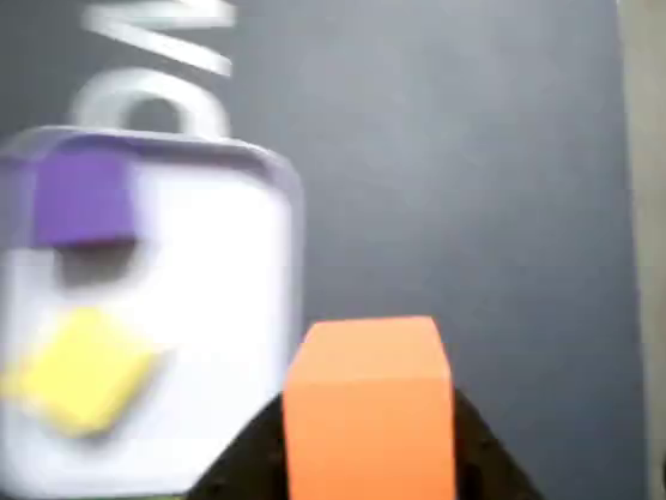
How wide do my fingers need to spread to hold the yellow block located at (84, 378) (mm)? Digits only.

27

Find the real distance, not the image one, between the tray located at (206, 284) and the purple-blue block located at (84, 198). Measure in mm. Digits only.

40

